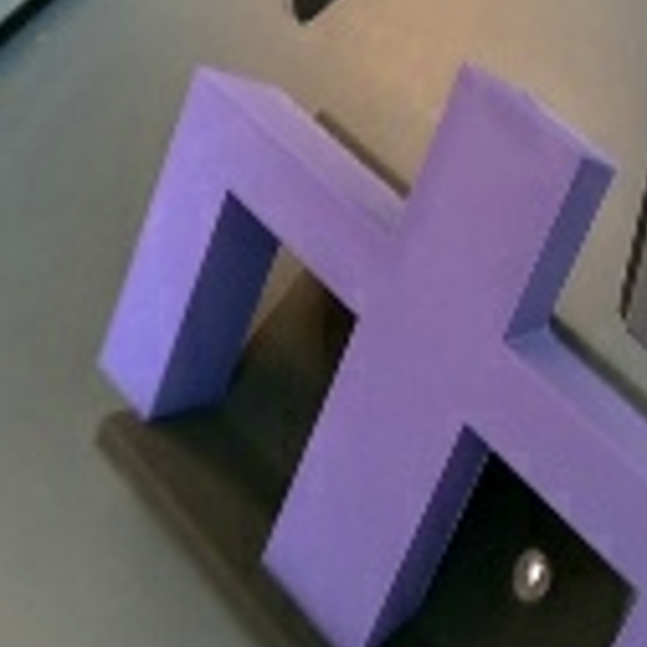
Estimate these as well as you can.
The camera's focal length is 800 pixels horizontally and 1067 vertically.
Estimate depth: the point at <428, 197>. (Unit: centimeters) 16.8 cm
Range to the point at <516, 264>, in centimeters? 15.8 cm
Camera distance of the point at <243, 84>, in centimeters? 20.6 cm
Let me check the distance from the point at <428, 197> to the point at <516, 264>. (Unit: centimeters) 2.2 cm
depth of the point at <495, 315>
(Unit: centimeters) 16.1 cm
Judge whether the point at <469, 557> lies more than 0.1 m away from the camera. Yes
